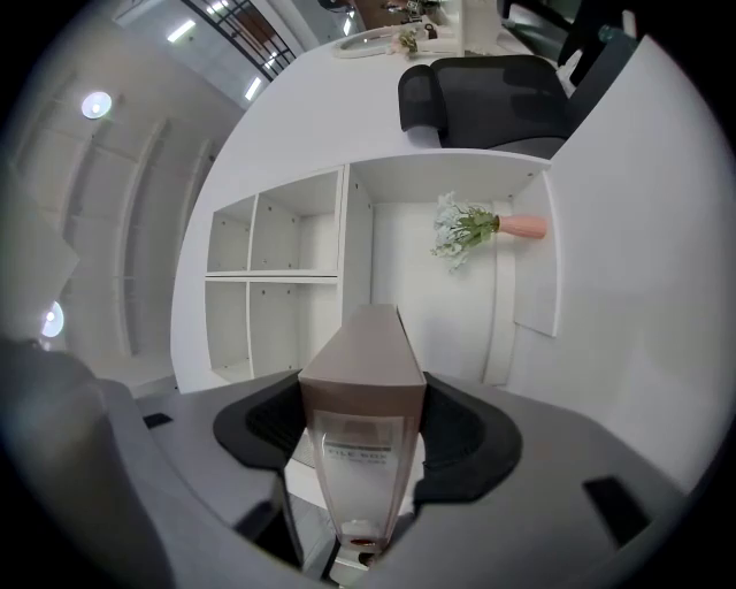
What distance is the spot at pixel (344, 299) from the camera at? 41 cm
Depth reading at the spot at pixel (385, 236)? 62 cm
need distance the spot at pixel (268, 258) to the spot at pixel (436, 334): 65 cm
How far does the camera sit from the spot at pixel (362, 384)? 7 cm
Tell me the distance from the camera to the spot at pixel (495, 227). 36 cm
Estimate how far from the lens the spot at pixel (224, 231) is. 63 cm
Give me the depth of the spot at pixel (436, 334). 58 cm
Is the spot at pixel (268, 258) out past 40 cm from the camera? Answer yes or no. Yes
